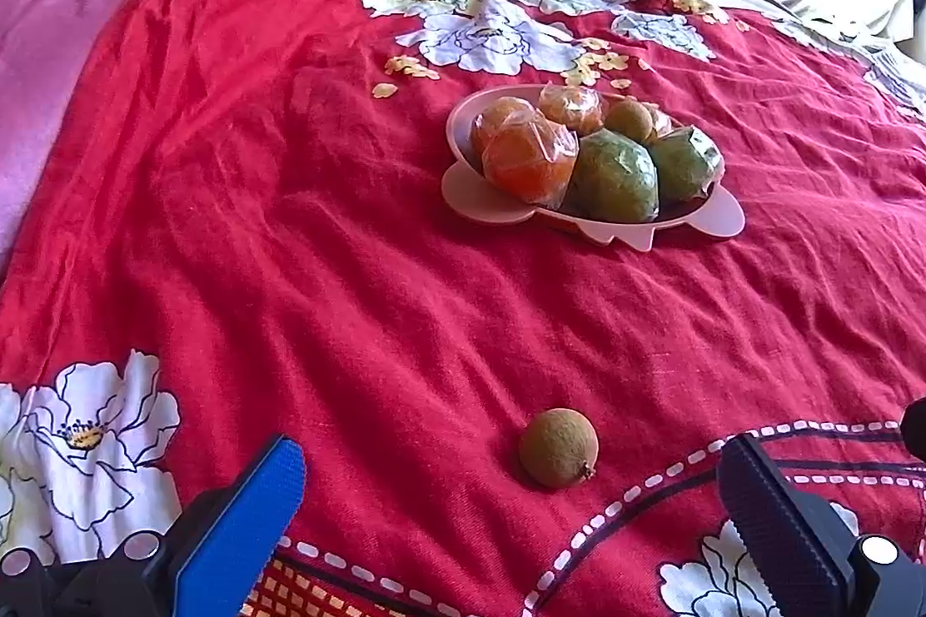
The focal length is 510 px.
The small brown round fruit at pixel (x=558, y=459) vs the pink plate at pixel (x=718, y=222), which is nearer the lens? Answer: It looks like the small brown round fruit is nearer.
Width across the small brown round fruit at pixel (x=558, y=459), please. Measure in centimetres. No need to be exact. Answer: 3 centimetres wide.
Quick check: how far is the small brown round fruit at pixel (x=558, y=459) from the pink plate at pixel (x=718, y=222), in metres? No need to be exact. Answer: It comes to 0.16 metres.
